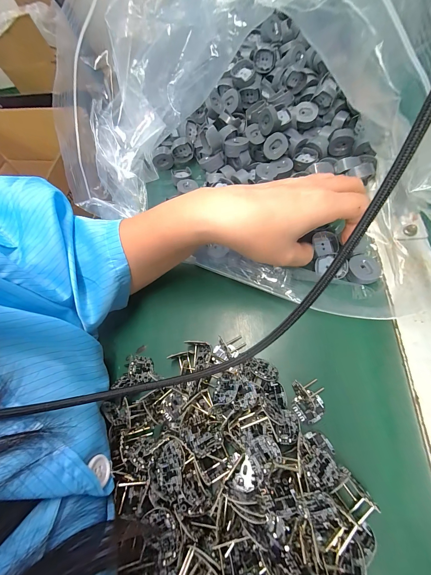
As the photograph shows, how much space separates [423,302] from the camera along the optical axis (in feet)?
0.63

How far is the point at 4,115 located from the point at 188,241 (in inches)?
39.96

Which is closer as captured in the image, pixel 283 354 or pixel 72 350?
pixel 72 350

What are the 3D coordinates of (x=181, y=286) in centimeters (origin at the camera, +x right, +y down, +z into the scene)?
(-3.8, -0.1, 27.5)

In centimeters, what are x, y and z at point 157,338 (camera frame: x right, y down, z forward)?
(-6.1, 5.4, 26.1)

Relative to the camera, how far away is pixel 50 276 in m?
0.20

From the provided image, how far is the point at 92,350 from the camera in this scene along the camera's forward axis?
20.2 centimetres

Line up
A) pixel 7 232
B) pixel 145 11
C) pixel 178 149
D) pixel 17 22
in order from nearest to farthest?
pixel 145 11, pixel 7 232, pixel 178 149, pixel 17 22

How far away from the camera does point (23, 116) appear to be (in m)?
0.78

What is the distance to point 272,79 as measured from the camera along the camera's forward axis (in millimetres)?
332

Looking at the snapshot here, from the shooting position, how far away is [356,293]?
0.743 feet

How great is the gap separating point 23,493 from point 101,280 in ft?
0.46

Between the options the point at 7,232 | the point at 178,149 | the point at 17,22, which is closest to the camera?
the point at 7,232

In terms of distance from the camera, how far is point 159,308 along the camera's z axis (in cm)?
26.8

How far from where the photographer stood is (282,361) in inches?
8.91

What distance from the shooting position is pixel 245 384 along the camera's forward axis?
19.0 cm

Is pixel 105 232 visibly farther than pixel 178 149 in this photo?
No

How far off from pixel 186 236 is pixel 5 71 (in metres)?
2.69

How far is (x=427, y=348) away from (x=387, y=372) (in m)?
0.04

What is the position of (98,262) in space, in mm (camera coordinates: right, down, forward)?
(-100, -21, 212)

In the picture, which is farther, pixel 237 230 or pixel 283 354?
pixel 283 354

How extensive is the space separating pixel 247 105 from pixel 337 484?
15.71 inches

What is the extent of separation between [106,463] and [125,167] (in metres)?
0.25
